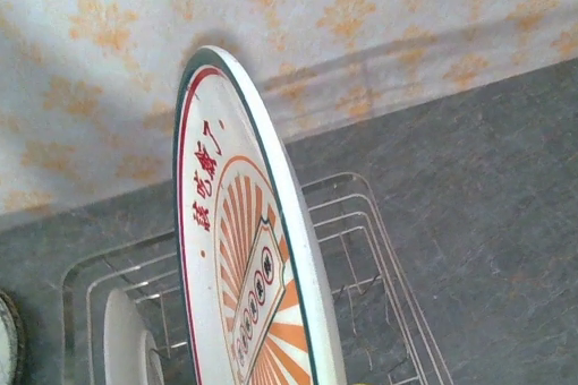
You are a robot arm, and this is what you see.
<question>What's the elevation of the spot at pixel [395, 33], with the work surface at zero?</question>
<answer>120 millimeters.</answer>
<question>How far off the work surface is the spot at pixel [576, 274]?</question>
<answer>0 millimeters.</answer>
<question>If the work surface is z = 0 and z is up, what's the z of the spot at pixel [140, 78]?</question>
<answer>157 millimeters.</answer>
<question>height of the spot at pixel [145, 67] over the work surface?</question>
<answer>168 millimeters.</answer>
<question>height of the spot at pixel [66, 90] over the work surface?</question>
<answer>169 millimeters.</answer>
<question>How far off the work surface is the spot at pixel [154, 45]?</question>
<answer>188 millimeters.</answer>
